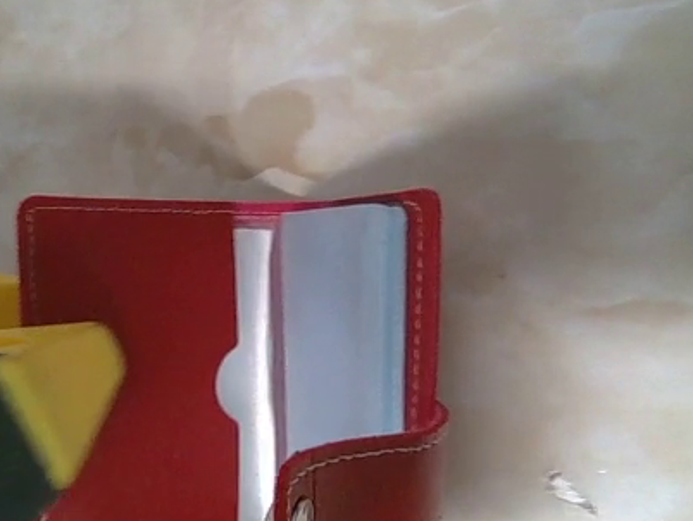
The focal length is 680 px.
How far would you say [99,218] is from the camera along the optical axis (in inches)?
6.68

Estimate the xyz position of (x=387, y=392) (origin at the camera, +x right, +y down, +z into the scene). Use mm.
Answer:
(10, 32, 164)

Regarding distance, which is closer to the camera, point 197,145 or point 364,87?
point 364,87

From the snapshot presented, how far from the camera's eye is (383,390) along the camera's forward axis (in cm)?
16.4

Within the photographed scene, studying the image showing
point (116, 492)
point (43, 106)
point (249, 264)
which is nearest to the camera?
point (116, 492)

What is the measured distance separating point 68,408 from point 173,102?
112 mm

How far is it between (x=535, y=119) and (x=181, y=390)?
0.113 m

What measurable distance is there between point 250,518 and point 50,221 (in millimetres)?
99

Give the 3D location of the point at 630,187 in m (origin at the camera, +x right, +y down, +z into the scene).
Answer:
(0.063, -0.016, 0.160)

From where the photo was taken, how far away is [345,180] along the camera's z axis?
193 mm

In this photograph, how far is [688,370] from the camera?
15.5 centimetres

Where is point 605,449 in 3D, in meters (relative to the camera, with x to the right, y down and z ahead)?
(0.061, 0.045, 0.164)

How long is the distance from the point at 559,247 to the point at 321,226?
59 mm

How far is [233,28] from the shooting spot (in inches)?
8.25

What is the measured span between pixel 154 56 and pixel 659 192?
158 millimetres

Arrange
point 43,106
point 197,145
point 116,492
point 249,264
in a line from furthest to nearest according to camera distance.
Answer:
point 43,106
point 197,145
point 249,264
point 116,492

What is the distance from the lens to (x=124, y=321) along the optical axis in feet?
0.571

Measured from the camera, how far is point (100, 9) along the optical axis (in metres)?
0.236

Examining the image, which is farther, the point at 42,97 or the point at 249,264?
the point at 42,97

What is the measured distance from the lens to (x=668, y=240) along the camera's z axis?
0.514 ft

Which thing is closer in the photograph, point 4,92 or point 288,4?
point 288,4

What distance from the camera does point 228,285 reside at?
0.612 ft

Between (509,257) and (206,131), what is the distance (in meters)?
0.103
